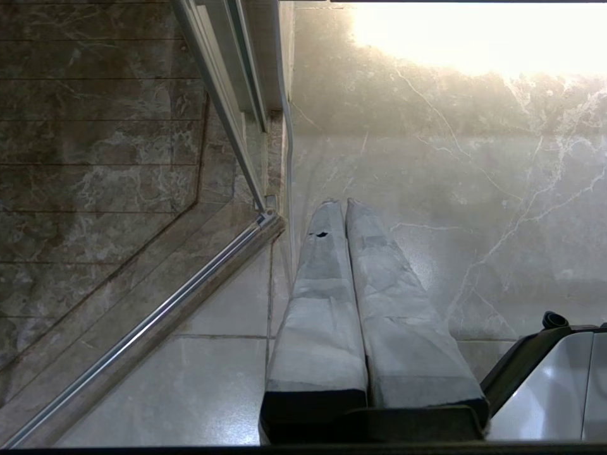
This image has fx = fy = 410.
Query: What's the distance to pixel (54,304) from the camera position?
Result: 52.1cm
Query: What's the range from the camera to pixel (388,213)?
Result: 57.1cm
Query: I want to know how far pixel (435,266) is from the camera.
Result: 54.7cm
